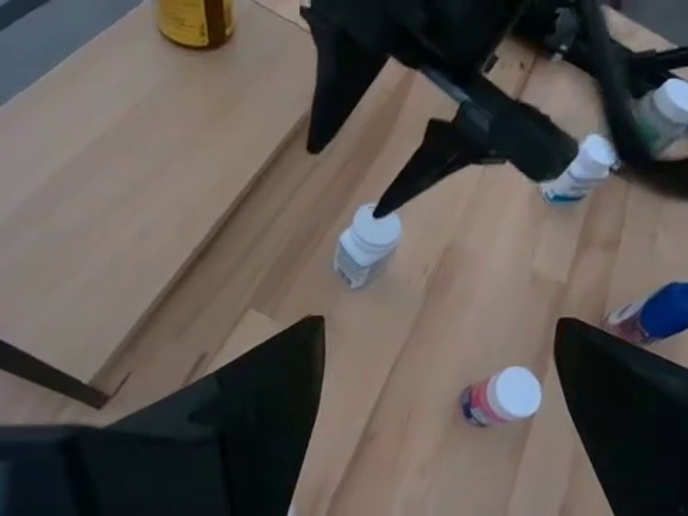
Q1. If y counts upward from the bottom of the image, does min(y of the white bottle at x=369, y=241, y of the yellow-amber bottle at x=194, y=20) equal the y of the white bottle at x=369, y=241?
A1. Yes

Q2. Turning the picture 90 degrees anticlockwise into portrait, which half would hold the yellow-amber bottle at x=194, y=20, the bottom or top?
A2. Bottom

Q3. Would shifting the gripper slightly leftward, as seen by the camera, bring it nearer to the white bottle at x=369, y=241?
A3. Yes

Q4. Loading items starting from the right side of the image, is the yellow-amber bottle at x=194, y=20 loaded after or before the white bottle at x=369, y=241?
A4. After

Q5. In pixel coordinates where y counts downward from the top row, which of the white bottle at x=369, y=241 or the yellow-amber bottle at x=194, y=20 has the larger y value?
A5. The white bottle

